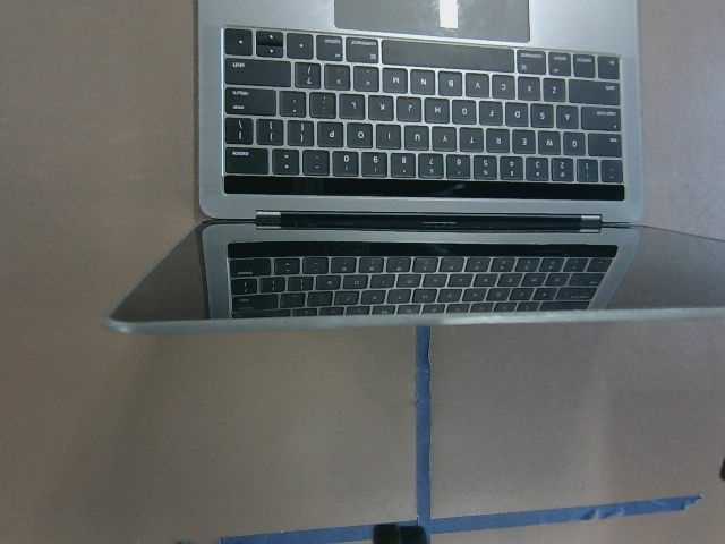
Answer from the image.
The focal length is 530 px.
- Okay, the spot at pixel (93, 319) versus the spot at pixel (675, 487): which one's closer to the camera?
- The spot at pixel (93, 319) is nearer.
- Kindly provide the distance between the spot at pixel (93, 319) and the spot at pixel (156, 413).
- Close to 6.9 centimetres.
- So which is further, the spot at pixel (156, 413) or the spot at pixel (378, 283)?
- It's the spot at pixel (156, 413).
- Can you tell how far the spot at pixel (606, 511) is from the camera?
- Somewhere near 37.4 centimetres.
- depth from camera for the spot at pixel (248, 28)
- Approximately 33.0 centimetres.
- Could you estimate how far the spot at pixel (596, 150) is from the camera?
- It's about 37.0 centimetres away.
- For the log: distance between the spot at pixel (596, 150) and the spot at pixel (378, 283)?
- About 25.1 centimetres.
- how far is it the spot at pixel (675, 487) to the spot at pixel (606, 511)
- I'd say 5.8 centimetres.
